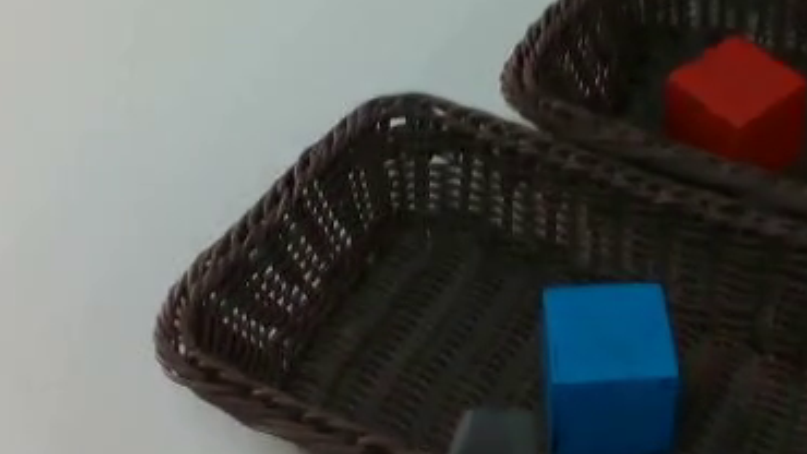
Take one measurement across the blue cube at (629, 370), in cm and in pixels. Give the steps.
Actual size ≈ 5.0 cm
Edge pixels: (547, 376), (677, 367)
Size in the image = √((677 − 547)² + (376 − 367)²) = 130 px
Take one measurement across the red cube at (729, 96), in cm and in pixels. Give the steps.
Actual size ≈ 6.8 cm
Edge pixels: (669, 80), (806, 117)
Size in the image = √((806 − 669)² + (117 − 80)²) = 142 px
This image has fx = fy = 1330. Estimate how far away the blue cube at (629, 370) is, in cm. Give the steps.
Depth = focal length × actual size ÷ size in the image = 1330 × 5.0 ÷ 130 = 51.2 cm
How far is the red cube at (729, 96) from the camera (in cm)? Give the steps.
Depth = focal length × actual size ÷ size in the image = 1330 × 6.8 ÷ 142 = 63.7 cm
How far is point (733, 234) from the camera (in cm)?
57.2
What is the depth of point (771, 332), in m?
0.579
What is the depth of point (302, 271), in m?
0.595
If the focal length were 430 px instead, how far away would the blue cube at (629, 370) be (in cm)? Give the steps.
Depth = focal length × actual size ÷ size in the image = 430 × 5.0 ÷ 130 = 16.5 cm
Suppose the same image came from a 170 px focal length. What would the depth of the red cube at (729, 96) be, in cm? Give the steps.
Depth = focal length × actual size ÷ size in the image = 170 × 6.8 ÷ 142 = 8.1 cm
